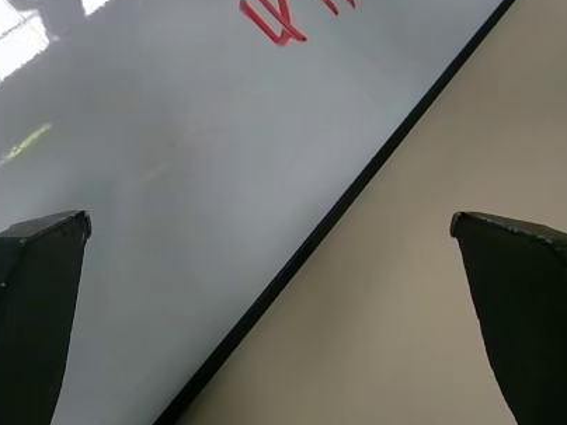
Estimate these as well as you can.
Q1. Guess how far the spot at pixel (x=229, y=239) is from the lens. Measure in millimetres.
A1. 150 millimetres.

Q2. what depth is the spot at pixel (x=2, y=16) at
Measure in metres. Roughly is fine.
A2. 0.12 metres.

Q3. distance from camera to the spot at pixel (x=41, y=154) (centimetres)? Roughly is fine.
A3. 12 centimetres.

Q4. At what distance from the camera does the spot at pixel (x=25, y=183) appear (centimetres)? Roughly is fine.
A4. 12 centimetres.

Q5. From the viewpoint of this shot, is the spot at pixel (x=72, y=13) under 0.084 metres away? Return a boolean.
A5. False

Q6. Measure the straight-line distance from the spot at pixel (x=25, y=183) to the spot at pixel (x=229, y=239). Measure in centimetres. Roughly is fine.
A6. 5 centimetres.

